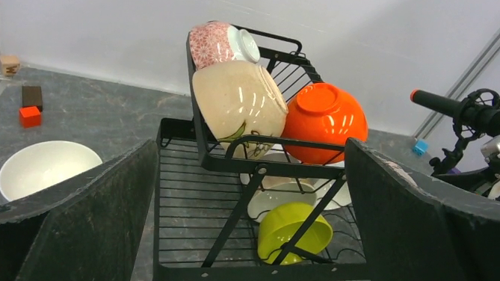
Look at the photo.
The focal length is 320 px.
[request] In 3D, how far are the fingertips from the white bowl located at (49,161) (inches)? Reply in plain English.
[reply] The white bowl located at (49,161) lies roughly 16.8 inches from the fingertips.
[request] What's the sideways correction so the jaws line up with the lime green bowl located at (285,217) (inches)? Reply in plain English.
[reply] Measured sideways from the fingers, the position of the lime green bowl located at (285,217) is 1.8 inches right.
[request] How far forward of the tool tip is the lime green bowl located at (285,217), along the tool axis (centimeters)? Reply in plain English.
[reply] Looking down the gripper's axis, the fingertips are behind the lime green bowl located at (285,217) by 8.3 centimeters.
